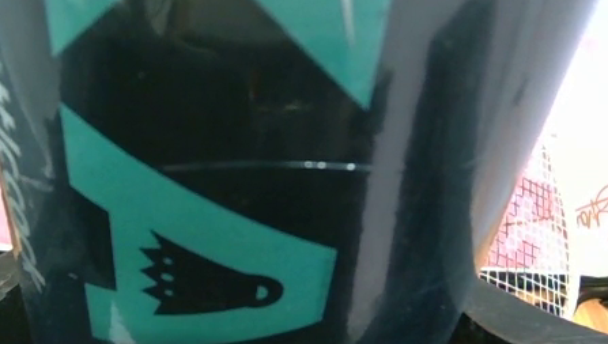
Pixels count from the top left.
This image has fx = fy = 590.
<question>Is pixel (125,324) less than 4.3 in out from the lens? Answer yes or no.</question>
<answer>Yes</answer>
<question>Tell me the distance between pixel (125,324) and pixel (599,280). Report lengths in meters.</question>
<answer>0.503 m</answer>
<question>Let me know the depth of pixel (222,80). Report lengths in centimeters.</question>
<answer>4.8 cm</answer>
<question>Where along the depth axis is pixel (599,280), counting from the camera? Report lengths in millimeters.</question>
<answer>491 mm</answer>
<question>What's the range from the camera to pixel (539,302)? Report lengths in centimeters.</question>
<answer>44.6 cm</answer>
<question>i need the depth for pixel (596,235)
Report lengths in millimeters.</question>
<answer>513 mm</answer>
